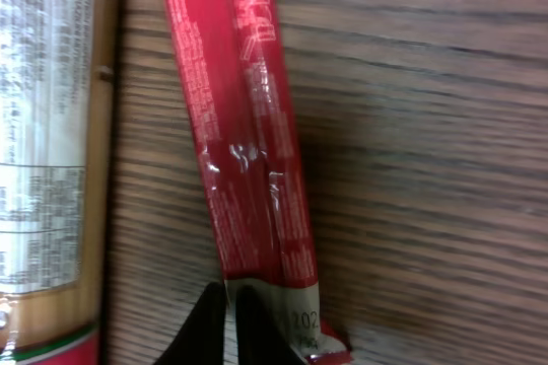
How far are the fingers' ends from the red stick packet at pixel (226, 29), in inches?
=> 3.0 inches
